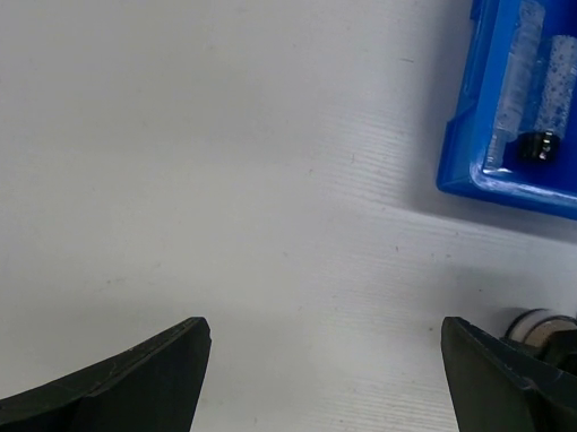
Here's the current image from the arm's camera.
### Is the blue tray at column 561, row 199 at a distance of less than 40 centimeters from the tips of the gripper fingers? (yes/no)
Yes

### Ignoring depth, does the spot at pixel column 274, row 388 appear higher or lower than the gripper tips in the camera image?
Lower

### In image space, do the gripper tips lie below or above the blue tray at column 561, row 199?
Below

